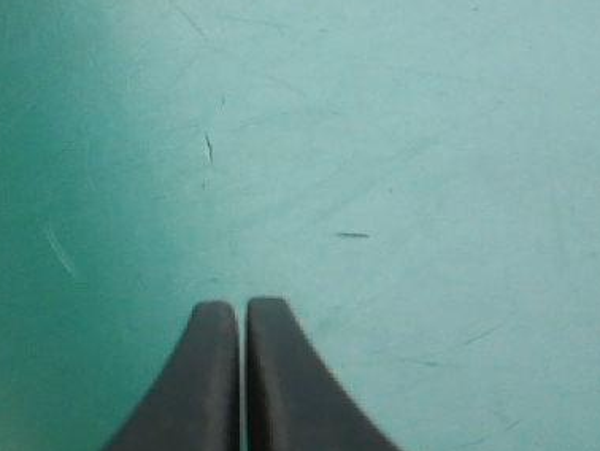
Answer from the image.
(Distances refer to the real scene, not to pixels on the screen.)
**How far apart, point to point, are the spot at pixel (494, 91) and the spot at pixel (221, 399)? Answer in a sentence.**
The distance of the spot at pixel (494, 91) from the spot at pixel (221, 399) is about 183 millimeters.

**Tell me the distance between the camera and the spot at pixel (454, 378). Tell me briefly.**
The spot at pixel (454, 378) sits 224 millimeters from the camera.

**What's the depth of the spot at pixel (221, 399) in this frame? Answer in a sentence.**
The spot at pixel (221, 399) is at a depth of 89 millimeters.

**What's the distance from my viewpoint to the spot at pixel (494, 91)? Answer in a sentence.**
Measured from the camera, the spot at pixel (494, 91) is 247 millimeters away.

